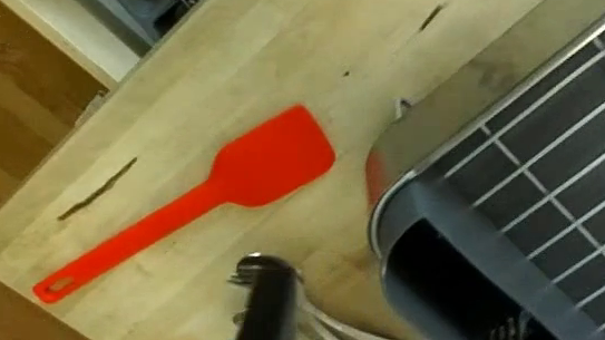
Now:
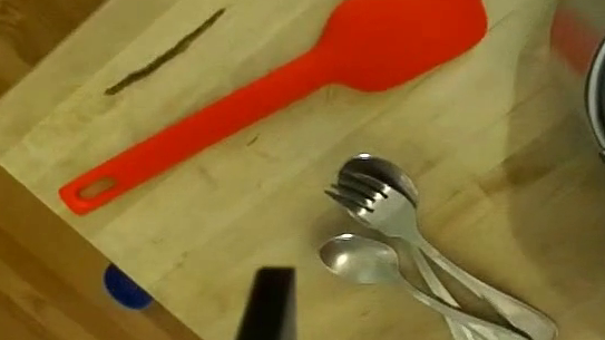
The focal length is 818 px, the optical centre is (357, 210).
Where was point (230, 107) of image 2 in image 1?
[150, 224]
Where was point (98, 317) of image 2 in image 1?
hidden
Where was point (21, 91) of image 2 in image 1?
out of view
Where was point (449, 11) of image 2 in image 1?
[303, 149]
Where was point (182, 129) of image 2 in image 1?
[117, 241]
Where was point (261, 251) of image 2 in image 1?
[190, 319]
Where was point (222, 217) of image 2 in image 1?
[158, 297]
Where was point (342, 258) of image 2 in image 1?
hidden
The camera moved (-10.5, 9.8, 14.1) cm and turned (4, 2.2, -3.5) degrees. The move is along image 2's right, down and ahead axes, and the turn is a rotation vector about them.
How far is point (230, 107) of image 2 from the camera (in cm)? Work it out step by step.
Match in image 1: (150, 224)
Lens distortion: small
Corrected for the turn = (150, 224) rotated by (-4, -2.2, 3.5) degrees = (113, 268)
Disparity in y = 268 - 107 = 161 px
Pixels from centre = 268 - 210 = 58 px
Depth = (focal length × move down - pixels from centre × move ahead) / disparity = (818 × 9.8 - 58 × 14.1) / 161 = (8016.4 - 817.8) / 161 = 7198.6 / 161 = 44.7 cm
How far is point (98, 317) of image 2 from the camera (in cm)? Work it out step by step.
Match in image 1: hidden, so can't triangulate
Estimated depth ≈ 160.5 cm
